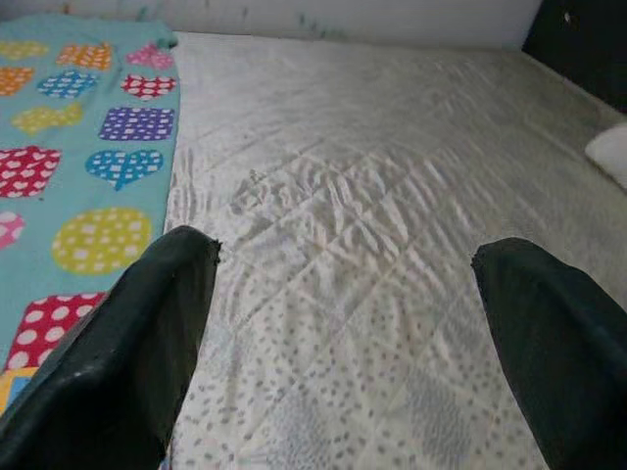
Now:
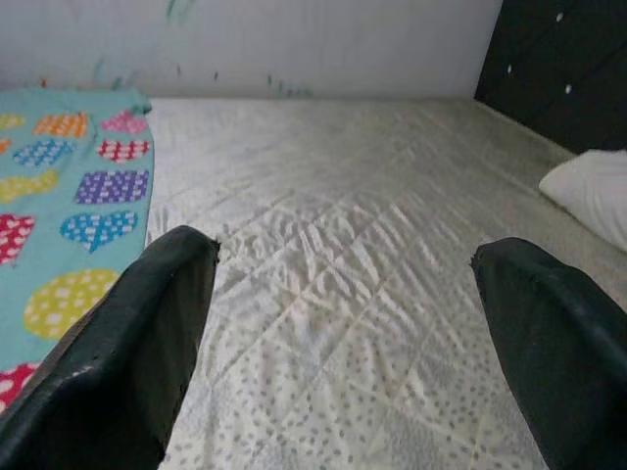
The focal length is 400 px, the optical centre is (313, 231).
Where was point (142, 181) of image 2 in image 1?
[168, 120]
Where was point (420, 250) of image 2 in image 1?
[453, 209]
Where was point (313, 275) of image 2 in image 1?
[340, 228]
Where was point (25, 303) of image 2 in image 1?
[53, 238]
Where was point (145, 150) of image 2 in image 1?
[171, 87]
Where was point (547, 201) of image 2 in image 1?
[592, 167]
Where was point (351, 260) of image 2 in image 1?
[380, 216]
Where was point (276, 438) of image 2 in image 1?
[298, 387]
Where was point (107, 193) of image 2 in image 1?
[132, 130]
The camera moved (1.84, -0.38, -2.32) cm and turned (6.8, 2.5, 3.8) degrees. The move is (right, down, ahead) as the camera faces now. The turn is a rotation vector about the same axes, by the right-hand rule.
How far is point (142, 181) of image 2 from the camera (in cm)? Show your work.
Match in image 1: (168, 120)
Lens distortion: small
With the camera's turn undone = (168, 120) rotated by (-6.8, -2.5, -3.8) degrees = (146, 179)
Parallax in x = 146 - 142 = 4 px, too small to triangulate
Depth ≈ 86.4 cm
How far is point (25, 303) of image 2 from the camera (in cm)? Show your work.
Match in image 1: (53, 238)
Lens distortion: small
With the camera's turn undone = (53, 238) rotated by (-6.8, -2.5, -3.8) degrees = (27, 305)
Parallax in x = 27 - 25 = 2 px, too small to triangulate
Depth ≈ 56.3 cm
